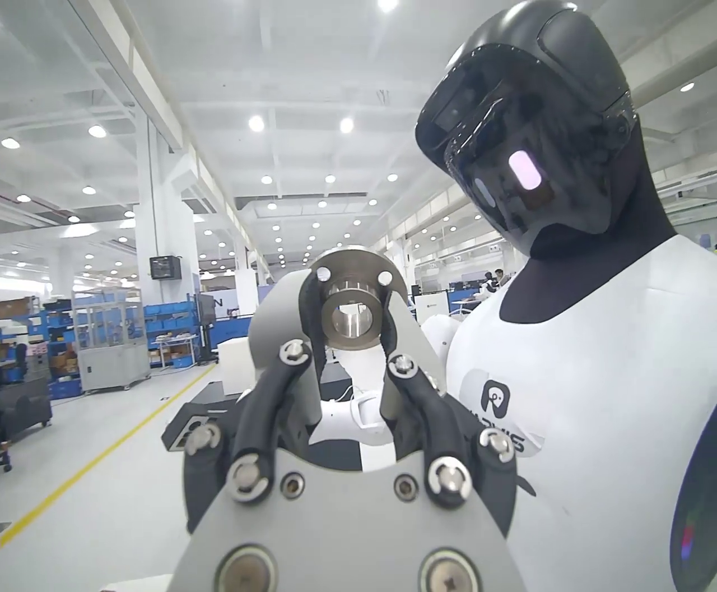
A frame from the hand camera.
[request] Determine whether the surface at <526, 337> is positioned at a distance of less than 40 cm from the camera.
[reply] yes
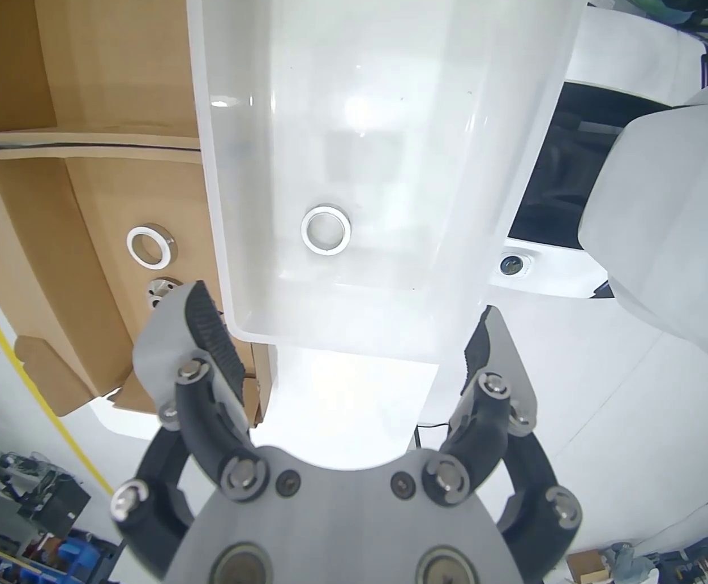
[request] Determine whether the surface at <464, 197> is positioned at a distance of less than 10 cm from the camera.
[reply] no
